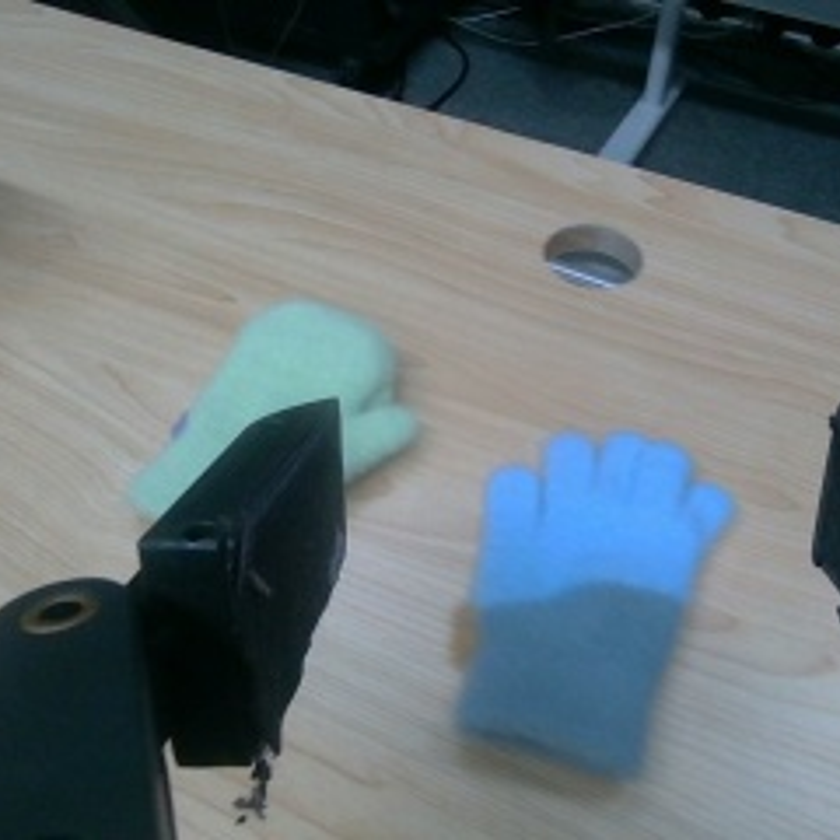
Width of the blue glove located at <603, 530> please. 7.1 cm.
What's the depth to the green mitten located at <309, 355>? 29.9 cm.
